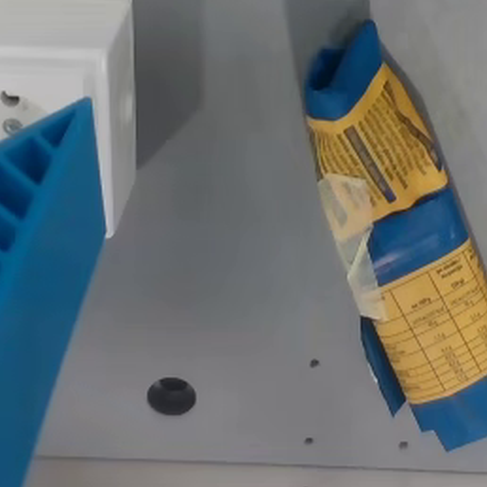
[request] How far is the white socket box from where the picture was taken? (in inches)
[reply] 12.5 inches
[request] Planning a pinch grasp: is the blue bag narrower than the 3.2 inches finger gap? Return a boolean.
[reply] true
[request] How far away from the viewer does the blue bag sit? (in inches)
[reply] 14.5 inches
